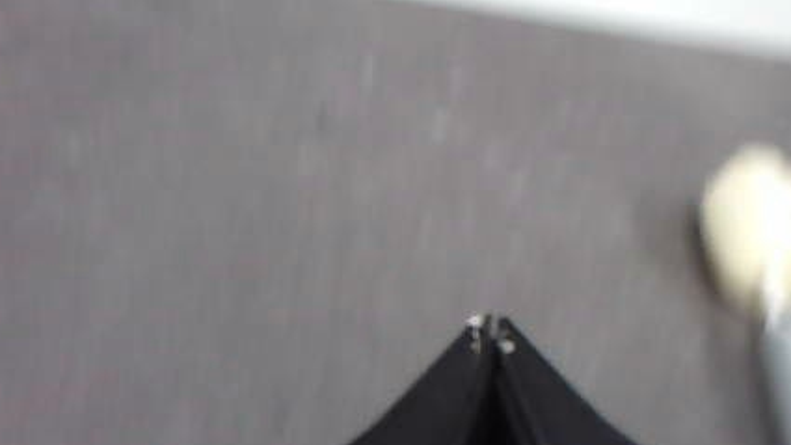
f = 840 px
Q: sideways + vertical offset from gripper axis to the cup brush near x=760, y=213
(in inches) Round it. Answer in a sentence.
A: Aligning the claw with the cup brush near x=760, y=213 in the gripper frame takes 6 in right and 4 in down.
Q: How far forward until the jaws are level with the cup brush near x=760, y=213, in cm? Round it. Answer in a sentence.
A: The approach depth from the fingertips to the cup brush near x=760, y=213 is about 31 cm.
